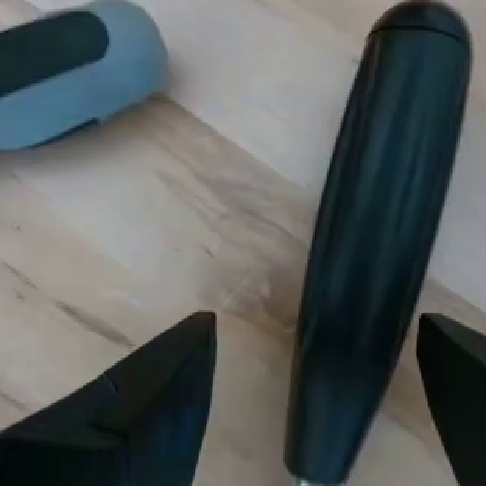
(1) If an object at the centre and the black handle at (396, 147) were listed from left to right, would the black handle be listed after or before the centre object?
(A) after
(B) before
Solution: A
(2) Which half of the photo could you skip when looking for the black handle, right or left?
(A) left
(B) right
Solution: A
